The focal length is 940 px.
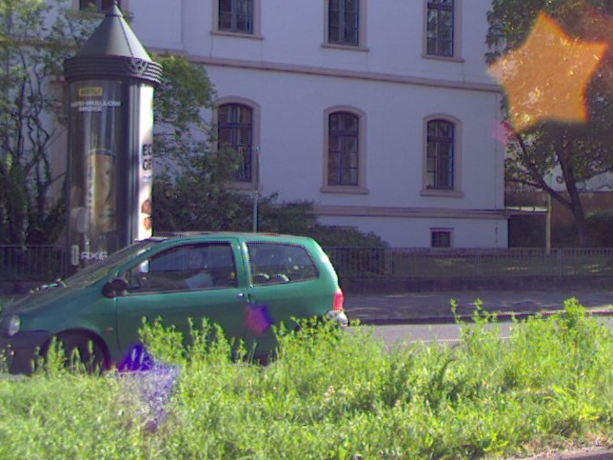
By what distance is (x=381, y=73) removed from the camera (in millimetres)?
29065

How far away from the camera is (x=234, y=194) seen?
23473 mm

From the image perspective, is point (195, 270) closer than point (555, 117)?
Yes

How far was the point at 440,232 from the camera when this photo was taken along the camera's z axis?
30.5 metres

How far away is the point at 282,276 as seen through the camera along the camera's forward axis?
369 inches

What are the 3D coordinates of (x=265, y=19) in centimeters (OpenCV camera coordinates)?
(-117, -595, 2766)

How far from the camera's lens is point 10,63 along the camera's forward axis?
23862mm

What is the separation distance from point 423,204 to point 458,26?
580 centimetres

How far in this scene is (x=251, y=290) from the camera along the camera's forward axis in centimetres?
923

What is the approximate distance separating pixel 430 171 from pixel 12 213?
14.2m

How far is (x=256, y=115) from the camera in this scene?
1083 inches

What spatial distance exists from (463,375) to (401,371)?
0.49 meters

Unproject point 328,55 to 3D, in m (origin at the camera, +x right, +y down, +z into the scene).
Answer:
(0.72, -5.07, 28.42)

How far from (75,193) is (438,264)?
1129 centimetres

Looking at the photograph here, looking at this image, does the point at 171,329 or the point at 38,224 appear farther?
the point at 38,224

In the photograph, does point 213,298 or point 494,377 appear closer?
point 494,377

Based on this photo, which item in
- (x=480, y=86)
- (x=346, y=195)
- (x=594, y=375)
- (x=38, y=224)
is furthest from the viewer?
(x=480, y=86)

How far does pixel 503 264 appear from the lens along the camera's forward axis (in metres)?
25.5

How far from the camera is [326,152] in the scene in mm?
31666

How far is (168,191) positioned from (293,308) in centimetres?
1411

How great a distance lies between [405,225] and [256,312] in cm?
2057

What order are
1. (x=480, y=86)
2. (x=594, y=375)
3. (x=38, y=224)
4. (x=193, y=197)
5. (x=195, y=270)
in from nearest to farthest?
(x=594, y=375) → (x=195, y=270) → (x=38, y=224) → (x=193, y=197) → (x=480, y=86)

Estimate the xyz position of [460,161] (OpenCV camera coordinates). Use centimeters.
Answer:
(505, -216, 3025)
